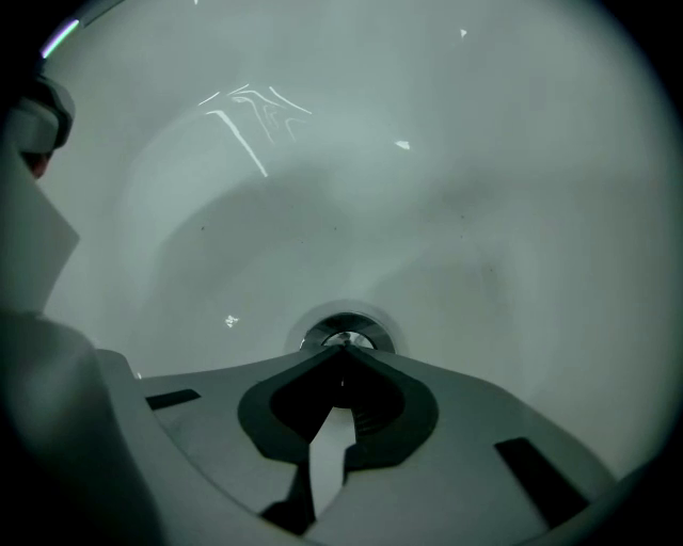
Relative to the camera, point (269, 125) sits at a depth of 38.2 centimeters.
